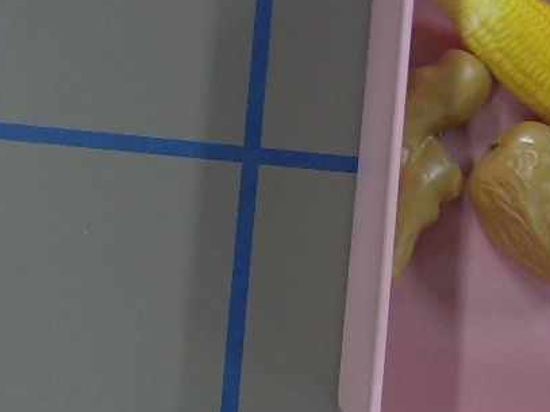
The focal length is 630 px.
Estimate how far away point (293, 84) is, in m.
0.37
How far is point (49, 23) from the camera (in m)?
0.37
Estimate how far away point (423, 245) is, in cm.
36.6
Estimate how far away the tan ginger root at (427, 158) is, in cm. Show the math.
Physical size: about 13.0 cm
Endpoints: (393, 275), (460, 50)
Size in pixels = sqrt((460 - 393)^2 + (275 - 50)^2) = 235 px
Distance from the camera = focal length * physical size / size in pixels = 630 * 13.0 / 235 = 34.9 cm
